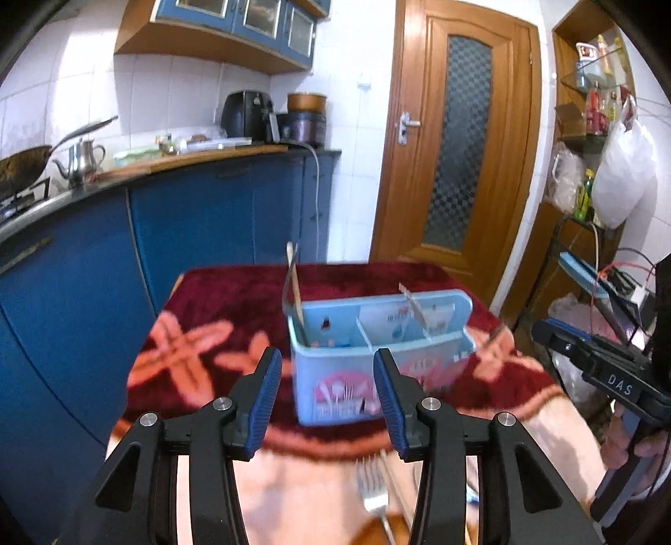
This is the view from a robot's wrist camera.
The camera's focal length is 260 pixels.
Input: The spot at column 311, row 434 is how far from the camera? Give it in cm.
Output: 22.2 cm.
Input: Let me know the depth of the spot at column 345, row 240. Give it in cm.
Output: 167.7 cm.
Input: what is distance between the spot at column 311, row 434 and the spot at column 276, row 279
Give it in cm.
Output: 29.0 cm.
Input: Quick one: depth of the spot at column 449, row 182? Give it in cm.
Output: 121.3 cm.
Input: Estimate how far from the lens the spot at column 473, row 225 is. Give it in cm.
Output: 128.1 cm.
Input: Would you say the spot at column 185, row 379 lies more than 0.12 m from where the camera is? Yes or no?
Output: Yes.
